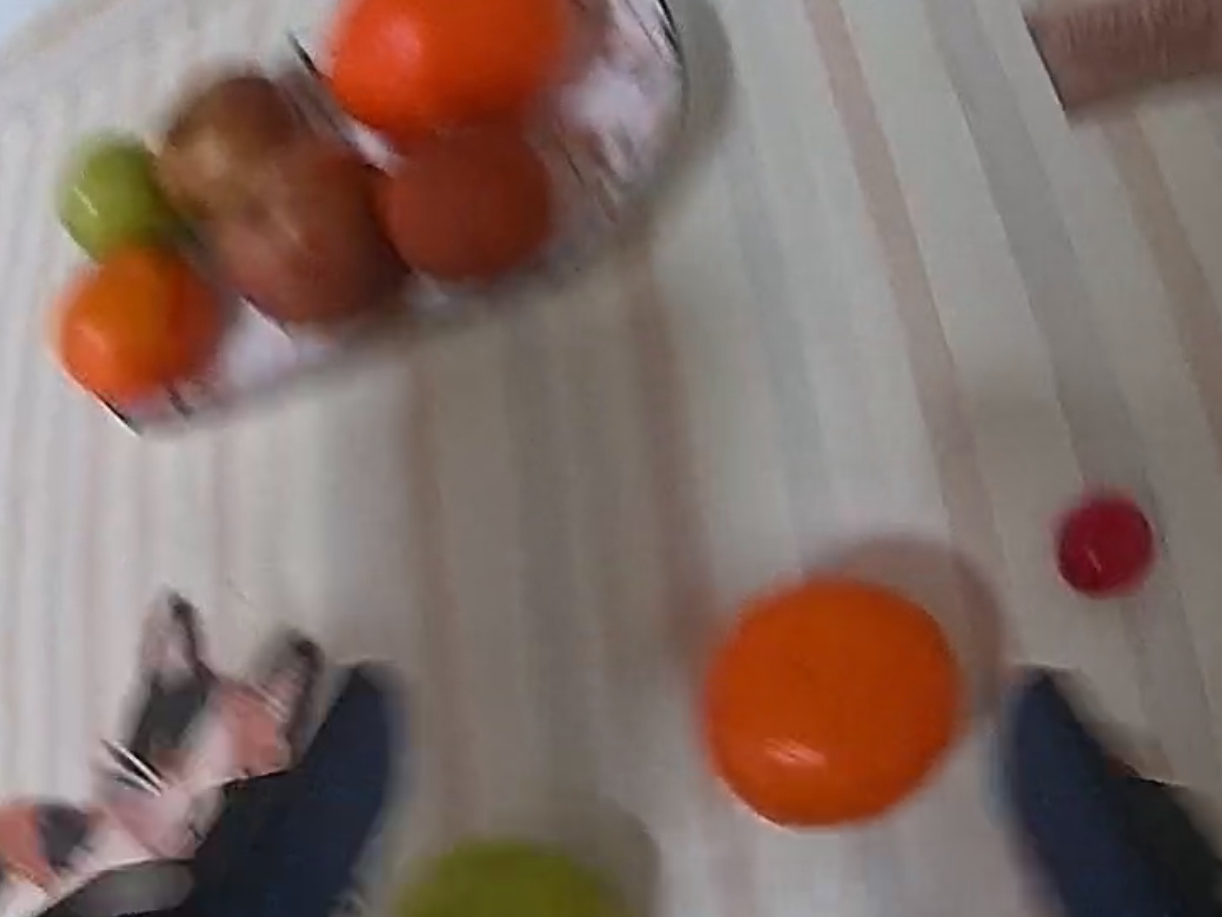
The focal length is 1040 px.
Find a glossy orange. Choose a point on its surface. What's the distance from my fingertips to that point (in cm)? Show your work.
Where the fingertips would meet: pixel (706, 699), depth ≈ 12.9 cm
Glossy orange: pixel (831, 692), depth ≈ 22.9 cm
Forward = object depth − fingertip depth = 22.9 − 12.9 = 10.0 cm
Right of the fingertips ≈ 2.9 cm
Down from the fingertips ≈ 2.7 cm
Total distance = √(forward² + right² + down²) = √(10.0² + 2.9² + 2.7²) = 10.8 cm
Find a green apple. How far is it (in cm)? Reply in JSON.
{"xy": [113, 199], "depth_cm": 35.6}
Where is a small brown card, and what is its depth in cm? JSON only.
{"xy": [1167, 32], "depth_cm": 30.1}
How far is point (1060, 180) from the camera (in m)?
0.298
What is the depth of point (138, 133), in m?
0.468
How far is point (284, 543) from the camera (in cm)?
35.0
